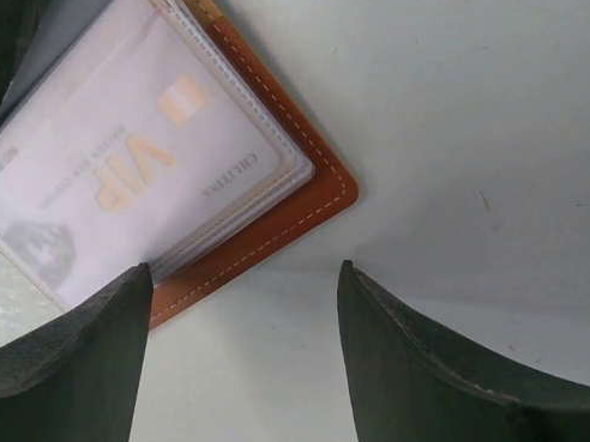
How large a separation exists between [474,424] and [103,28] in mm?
110

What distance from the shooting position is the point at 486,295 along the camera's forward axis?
0.149 meters

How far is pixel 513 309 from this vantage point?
0.150 meters

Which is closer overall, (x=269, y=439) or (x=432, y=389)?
(x=432, y=389)

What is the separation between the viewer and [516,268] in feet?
0.472

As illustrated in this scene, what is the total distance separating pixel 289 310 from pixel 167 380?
56 mm

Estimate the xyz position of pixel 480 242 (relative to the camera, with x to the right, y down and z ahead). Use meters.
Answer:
(0.048, 0.006, 0.141)

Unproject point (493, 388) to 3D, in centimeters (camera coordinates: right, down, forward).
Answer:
(2.6, 2.2, 7.0)

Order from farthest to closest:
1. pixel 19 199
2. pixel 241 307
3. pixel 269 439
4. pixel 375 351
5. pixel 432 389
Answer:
1. pixel 269 439
2. pixel 241 307
3. pixel 19 199
4. pixel 375 351
5. pixel 432 389

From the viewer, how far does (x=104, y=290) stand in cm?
11.4

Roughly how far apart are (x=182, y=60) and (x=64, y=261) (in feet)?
0.232

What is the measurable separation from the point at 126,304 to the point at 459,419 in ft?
0.252

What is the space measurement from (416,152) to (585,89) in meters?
0.039

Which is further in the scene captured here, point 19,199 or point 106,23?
point 19,199

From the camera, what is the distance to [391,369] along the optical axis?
98 mm

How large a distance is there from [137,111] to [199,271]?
5.0 centimetres

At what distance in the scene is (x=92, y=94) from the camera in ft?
0.406

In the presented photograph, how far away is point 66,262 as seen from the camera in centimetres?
14.7

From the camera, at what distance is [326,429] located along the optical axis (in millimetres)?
180

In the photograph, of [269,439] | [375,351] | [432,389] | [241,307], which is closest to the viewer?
[432,389]

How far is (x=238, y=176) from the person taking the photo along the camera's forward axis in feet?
0.425

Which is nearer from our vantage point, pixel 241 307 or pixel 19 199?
pixel 19 199

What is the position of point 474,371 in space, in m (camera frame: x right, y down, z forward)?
(0.026, 0.022, 0.078)
